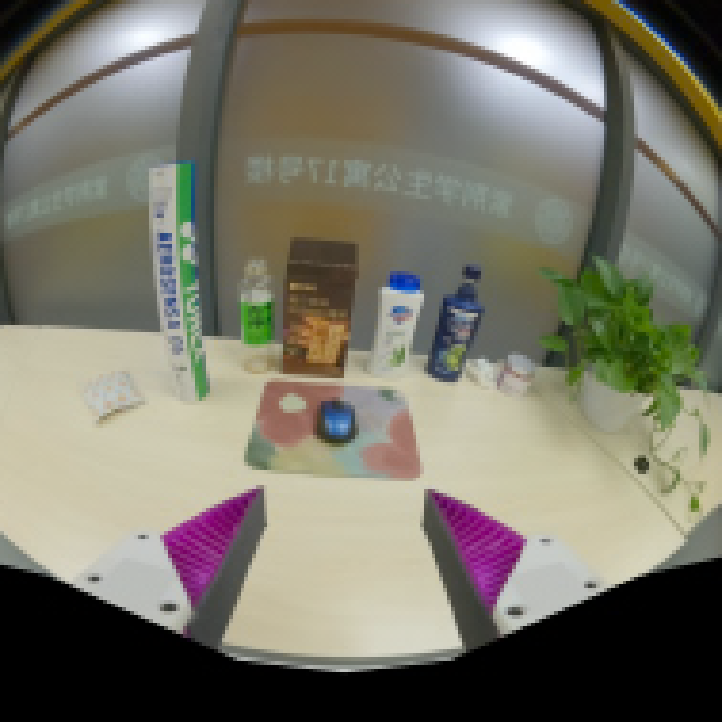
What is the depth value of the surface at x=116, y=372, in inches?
Roughly 20.4 inches from the viewpoint.
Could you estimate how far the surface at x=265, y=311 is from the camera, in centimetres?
Its depth is about 55.7 centimetres.
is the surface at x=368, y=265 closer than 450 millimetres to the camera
nope
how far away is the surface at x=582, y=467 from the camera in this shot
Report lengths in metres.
Roughly 0.502 metres.
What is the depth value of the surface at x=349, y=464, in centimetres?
Close to 46.2 centimetres.
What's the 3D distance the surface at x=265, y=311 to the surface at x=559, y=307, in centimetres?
They're about 57.1 centimetres apart.
